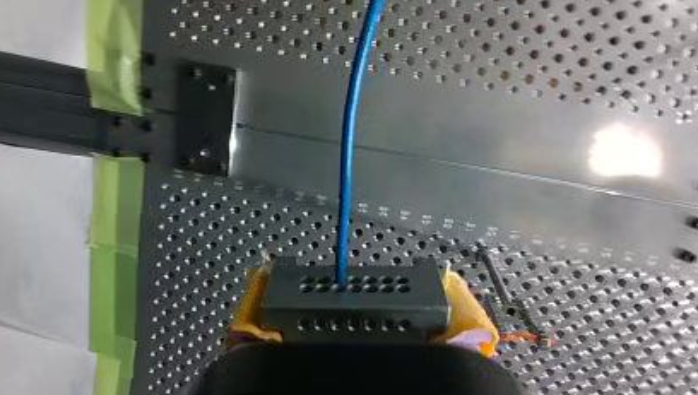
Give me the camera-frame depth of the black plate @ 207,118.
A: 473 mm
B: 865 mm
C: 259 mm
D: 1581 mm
A
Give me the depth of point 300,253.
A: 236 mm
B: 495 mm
B
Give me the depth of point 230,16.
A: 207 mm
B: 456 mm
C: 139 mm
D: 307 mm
B
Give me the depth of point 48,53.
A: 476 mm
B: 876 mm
A
